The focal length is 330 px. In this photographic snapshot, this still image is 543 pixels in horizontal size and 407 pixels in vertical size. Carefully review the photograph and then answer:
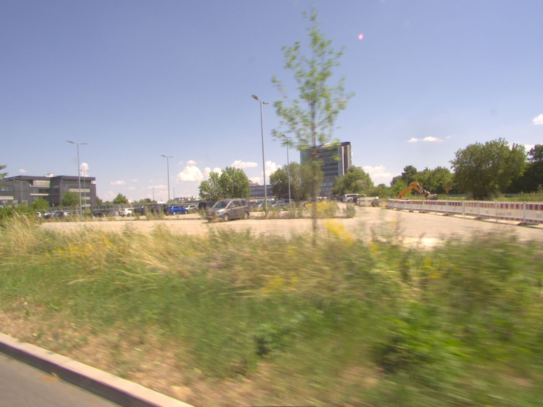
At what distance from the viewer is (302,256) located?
188 inches

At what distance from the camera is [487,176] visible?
128 ft

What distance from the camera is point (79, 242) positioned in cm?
788

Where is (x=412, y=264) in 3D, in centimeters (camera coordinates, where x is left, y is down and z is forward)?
(-212, 88, 494)

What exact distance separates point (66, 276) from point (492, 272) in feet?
22.5

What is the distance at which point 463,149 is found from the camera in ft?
134

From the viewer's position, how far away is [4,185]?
46.3ft

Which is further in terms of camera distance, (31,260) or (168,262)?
(31,260)

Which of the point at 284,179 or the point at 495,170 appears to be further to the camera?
the point at 284,179

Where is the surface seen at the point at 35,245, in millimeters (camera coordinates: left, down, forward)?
(5929, 1025, 8557)

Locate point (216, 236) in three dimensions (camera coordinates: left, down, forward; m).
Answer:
(1.35, 0.77, 8.18)

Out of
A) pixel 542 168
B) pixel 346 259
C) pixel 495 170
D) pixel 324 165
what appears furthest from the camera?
pixel 542 168

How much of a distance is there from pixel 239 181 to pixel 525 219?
5877 centimetres

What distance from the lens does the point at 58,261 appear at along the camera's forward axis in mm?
7001

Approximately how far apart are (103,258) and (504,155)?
4339cm

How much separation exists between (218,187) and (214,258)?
6914 centimetres

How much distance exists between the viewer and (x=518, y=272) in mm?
3243

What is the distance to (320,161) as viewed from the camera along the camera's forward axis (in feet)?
19.0

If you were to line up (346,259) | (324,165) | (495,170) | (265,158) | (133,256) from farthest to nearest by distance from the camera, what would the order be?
(495,170)
(265,158)
(133,256)
(324,165)
(346,259)

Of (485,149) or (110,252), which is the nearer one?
(110,252)

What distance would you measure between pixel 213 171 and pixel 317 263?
74183 millimetres

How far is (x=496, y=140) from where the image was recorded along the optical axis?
38.8m

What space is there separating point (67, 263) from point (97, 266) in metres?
1.01
